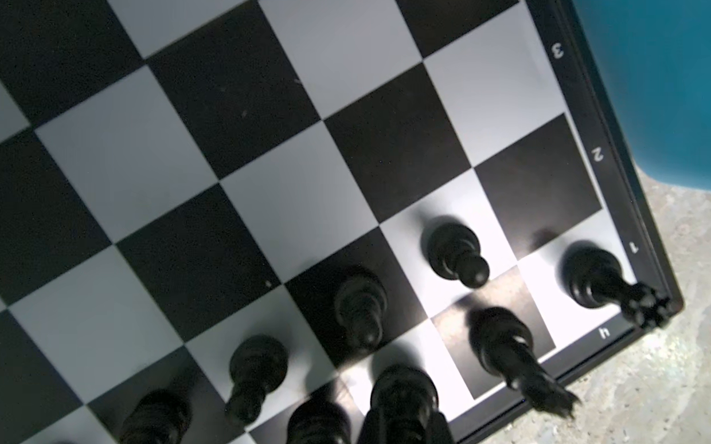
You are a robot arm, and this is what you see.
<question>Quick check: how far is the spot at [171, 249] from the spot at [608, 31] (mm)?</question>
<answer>135</answer>
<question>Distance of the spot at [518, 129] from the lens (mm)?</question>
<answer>107</answer>
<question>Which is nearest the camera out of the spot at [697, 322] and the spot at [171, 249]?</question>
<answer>spot at [171, 249]</answer>
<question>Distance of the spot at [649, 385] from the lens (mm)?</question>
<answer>144</answer>
